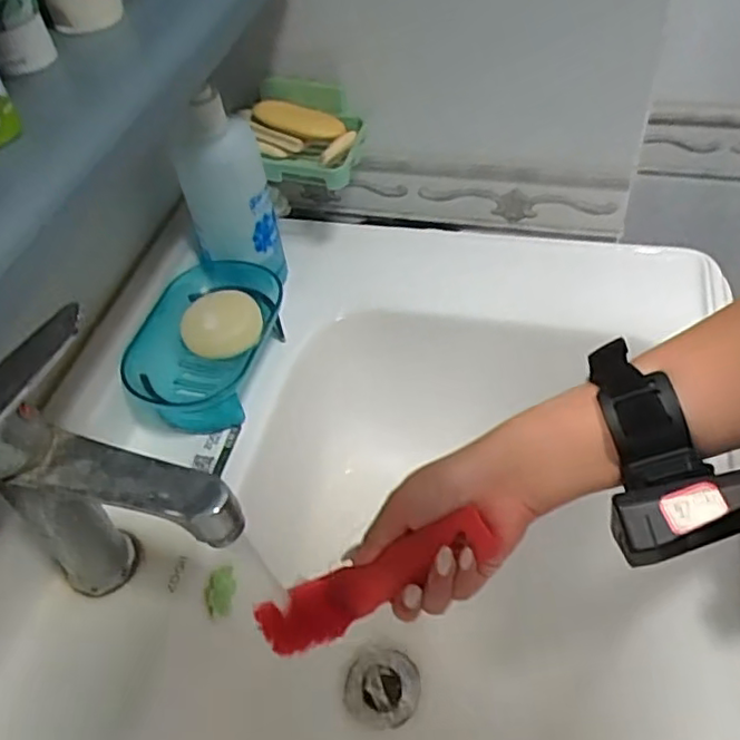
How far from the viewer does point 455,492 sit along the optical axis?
1.228 feet

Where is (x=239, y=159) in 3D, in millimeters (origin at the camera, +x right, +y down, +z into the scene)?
(-105, -169, 560)

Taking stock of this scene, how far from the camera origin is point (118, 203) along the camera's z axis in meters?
0.502

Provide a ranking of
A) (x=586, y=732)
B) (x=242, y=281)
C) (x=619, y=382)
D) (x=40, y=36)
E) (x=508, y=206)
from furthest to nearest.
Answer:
(x=508, y=206) → (x=242, y=281) → (x=586, y=732) → (x=40, y=36) → (x=619, y=382)

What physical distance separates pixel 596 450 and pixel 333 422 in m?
0.325

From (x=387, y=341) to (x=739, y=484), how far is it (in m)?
0.335

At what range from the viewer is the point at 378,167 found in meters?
0.680

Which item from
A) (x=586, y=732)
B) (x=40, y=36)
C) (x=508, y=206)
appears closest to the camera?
(x=40, y=36)

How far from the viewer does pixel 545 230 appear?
67.7cm

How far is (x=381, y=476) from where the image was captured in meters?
0.665

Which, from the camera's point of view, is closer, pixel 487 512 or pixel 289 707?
pixel 487 512

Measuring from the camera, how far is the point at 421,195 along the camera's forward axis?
69.0 centimetres

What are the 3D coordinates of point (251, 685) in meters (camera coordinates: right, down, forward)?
(-0.091, 0.242, 0.532)

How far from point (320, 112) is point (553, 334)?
0.291m

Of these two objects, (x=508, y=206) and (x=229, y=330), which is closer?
(x=229, y=330)

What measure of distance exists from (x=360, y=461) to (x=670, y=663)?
303mm

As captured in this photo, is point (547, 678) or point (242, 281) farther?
point (242, 281)

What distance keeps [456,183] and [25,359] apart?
0.448m

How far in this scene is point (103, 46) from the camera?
44.6 centimetres

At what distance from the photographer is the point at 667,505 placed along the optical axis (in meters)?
0.336

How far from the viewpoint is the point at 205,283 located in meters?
0.613

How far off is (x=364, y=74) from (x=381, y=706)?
605 mm

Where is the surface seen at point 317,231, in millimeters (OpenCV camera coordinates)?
(-54, -140, 704)
